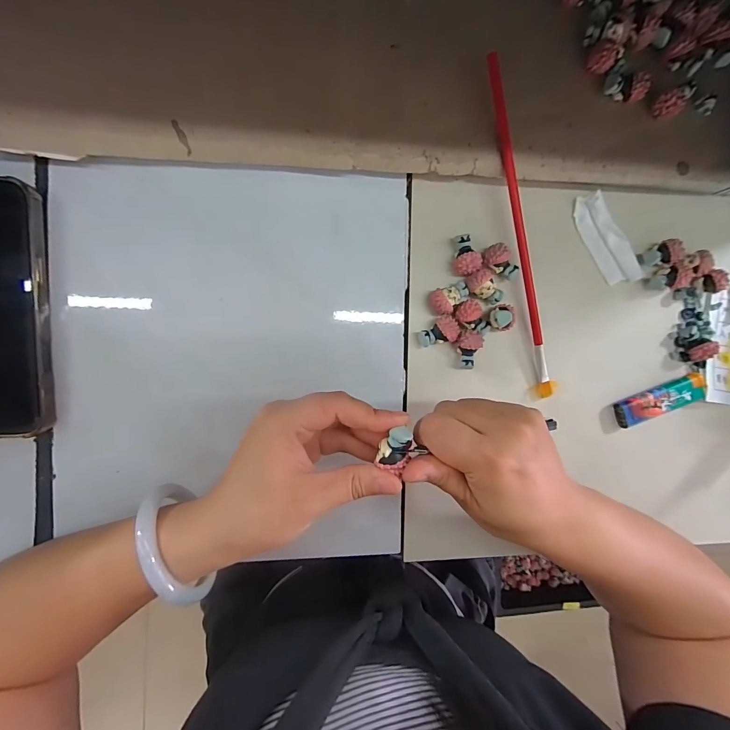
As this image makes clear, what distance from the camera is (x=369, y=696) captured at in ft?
0.72

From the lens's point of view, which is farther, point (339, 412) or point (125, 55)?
point (125, 55)

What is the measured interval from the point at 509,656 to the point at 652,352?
265 millimetres

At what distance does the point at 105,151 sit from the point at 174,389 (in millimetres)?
161

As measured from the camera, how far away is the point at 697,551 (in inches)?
10.65

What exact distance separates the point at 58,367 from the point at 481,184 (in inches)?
13.01

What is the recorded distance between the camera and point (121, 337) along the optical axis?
9.88 inches

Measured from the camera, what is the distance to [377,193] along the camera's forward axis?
0.27 metres

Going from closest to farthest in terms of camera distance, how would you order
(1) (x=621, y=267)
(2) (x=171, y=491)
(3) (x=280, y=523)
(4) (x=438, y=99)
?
1. (3) (x=280, y=523)
2. (2) (x=171, y=491)
3. (4) (x=438, y=99)
4. (1) (x=621, y=267)

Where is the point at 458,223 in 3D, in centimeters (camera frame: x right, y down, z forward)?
(7.3, -11.1, 28.2)

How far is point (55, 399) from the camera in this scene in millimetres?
247

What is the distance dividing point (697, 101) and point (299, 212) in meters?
0.32

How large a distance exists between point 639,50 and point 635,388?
25.7 cm

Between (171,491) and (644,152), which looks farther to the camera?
(644,152)

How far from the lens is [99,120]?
22.7cm

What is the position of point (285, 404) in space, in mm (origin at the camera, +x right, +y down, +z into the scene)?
(-41, 20, 184)

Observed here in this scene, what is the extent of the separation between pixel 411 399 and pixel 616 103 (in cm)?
27.0

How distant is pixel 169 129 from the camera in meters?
0.23

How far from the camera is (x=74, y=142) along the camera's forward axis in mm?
227

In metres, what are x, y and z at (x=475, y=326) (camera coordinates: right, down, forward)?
(0.084, -0.029, 0.273)

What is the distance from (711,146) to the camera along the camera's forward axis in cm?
28.2

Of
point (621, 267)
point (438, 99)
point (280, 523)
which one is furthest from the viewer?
point (621, 267)
